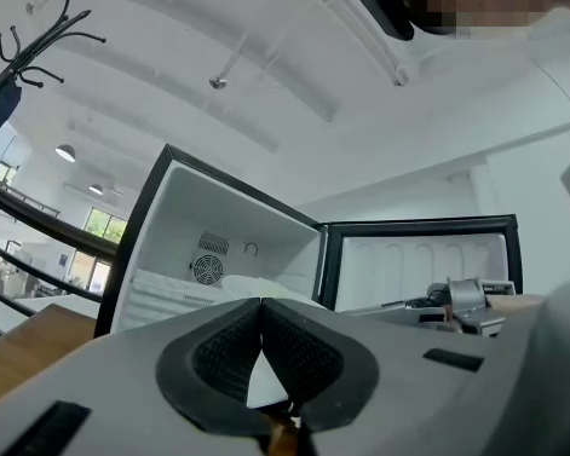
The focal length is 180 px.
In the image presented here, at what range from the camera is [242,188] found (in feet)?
1.206

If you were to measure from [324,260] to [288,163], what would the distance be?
13.486ft

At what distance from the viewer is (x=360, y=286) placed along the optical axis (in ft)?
1.370

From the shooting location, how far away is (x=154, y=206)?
0.254 meters

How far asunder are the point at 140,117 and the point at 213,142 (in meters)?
1.743

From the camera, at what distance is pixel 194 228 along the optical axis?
49.0 cm

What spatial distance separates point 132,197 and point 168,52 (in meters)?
4.206

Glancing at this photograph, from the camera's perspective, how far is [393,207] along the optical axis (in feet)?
9.054

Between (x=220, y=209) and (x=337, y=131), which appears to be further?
(x=337, y=131)

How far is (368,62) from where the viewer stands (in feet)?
7.318

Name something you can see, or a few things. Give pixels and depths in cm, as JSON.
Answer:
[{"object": "fridge", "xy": [223, 254], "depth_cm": 54.1}]

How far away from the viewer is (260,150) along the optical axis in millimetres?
4156

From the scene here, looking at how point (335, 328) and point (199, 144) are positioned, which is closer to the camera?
point (335, 328)

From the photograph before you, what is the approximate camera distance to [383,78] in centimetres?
243.7

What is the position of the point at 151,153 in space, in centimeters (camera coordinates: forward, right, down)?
(352.7, -322.5, -181.4)

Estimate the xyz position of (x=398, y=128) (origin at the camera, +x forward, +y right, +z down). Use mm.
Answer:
(2469, 1849, -1521)

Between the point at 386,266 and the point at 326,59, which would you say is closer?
the point at 386,266

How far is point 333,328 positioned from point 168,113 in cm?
441.6
